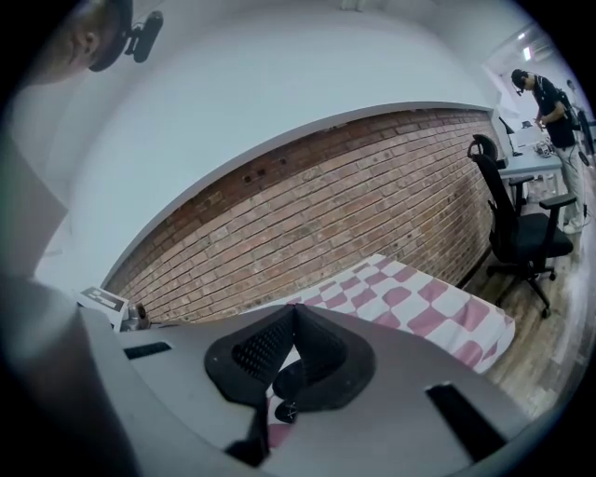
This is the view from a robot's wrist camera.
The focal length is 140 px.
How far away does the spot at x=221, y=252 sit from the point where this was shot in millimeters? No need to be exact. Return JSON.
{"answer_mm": 678}

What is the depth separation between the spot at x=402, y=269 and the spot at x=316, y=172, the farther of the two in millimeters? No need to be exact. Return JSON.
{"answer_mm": 191}

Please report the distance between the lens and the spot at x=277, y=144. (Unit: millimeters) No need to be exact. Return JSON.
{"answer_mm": 556}

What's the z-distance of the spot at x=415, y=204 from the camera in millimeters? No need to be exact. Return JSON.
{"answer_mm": 658}

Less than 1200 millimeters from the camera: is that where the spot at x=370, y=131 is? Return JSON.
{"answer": true}

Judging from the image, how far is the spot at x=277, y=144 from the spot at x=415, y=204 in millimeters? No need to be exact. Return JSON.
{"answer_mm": 801}

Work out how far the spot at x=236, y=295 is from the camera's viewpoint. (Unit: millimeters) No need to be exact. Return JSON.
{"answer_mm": 702}

